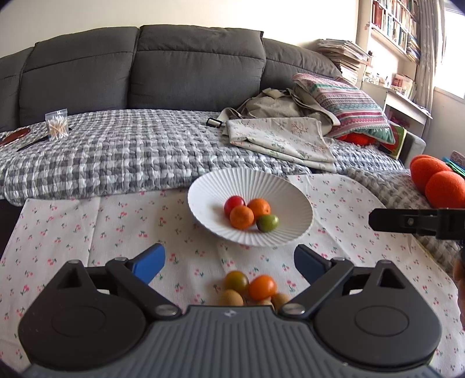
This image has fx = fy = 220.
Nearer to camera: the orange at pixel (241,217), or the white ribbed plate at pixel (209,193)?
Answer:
The orange.
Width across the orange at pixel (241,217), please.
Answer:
About 3.7 centimeters.
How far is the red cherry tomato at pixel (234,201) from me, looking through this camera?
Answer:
About 35.7 centimeters.
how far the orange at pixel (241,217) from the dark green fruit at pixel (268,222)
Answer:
About 4.4 centimeters.
